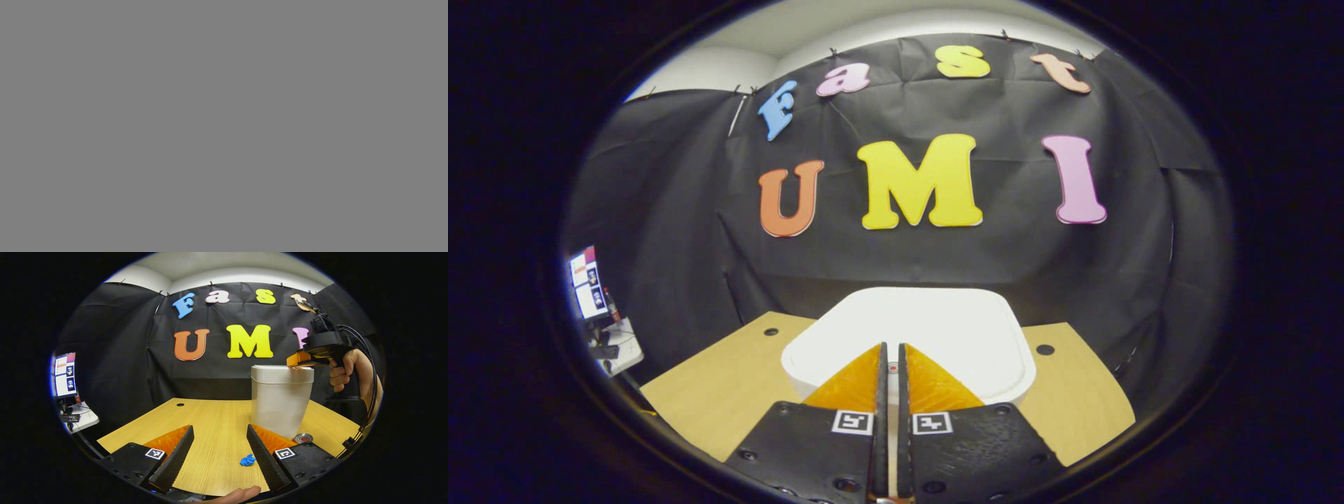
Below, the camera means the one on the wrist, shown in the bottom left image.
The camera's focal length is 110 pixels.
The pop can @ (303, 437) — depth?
About 26.6 cm.

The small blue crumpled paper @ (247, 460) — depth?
About 22.4 cm.

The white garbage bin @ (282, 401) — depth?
About 27.9 cm.

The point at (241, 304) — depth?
About 75.6 cm.

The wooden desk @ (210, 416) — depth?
About 53.1 cm.

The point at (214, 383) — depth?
About 78.7 cm.

